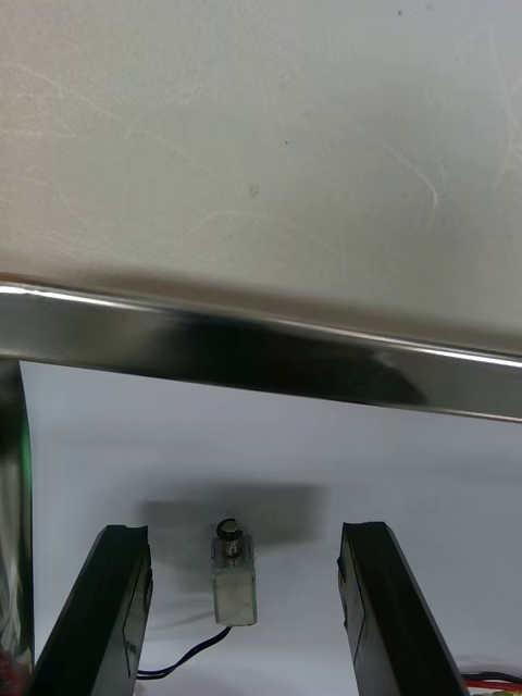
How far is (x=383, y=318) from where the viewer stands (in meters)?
0.095

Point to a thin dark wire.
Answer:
(179, 658)

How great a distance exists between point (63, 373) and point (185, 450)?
0.033 metres

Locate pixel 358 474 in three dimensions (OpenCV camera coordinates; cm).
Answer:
(2.8, 3.5, 10.9)

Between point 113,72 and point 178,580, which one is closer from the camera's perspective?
point 113,72

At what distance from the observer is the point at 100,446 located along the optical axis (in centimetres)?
10.0

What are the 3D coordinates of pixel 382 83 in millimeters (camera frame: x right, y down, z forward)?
(24, -47, 78)

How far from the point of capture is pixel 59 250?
0.085 m

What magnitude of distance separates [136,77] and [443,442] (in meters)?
0.105

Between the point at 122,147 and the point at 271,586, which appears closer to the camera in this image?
the point at 122,147

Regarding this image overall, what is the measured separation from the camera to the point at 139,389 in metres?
0.095

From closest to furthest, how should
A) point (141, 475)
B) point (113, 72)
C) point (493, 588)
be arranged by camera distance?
point (113, 72), point (141, 475), point (493, 588)

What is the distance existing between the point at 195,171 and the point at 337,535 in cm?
10.0

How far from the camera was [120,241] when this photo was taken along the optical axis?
8.5cm

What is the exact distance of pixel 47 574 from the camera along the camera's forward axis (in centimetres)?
11.4

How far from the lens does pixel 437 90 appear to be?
7.9 centimetres

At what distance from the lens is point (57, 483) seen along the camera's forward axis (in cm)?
10.3
